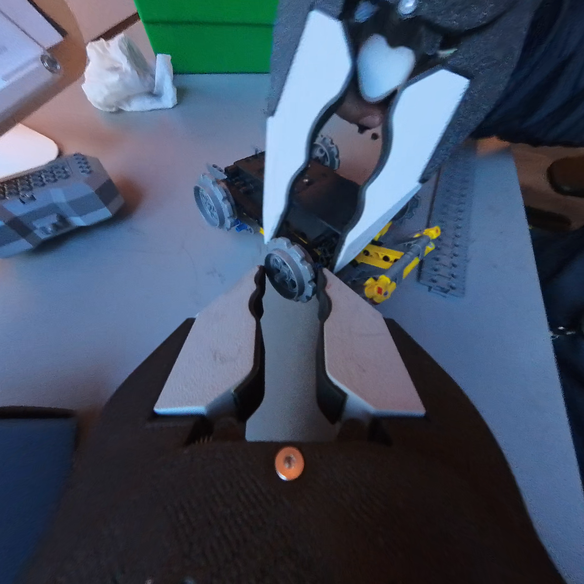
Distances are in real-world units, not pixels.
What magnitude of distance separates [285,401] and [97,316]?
151 mm

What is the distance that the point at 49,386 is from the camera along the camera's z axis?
6.25 inches

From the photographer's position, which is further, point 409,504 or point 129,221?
point 129,221

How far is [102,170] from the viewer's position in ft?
0.643

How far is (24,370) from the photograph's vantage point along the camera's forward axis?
16.2cm

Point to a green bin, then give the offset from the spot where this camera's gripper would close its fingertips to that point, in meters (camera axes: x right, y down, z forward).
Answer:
(205, 34), offset (-0.106, -0.300, 0.148)

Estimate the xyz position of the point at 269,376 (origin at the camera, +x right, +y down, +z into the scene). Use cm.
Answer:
(-1.6, 5.9, 17.1)

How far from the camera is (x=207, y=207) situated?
0.185 meters

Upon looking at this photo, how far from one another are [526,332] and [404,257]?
0.142 metres

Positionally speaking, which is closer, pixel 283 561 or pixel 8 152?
pixel 283 561

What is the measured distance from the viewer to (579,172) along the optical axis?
37.1cm

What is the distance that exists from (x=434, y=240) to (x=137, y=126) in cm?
34.3

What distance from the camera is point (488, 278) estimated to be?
0.734 ft

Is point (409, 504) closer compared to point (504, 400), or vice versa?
point (409, 504)

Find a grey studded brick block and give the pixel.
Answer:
[53, 196]

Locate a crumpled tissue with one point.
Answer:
[126, 75]

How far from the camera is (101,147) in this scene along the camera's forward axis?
10.17 inches

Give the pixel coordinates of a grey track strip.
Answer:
[448,227]

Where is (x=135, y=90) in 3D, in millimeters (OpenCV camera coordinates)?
(-178, -229, 278)

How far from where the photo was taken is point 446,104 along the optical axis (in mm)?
105

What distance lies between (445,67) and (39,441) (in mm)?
250
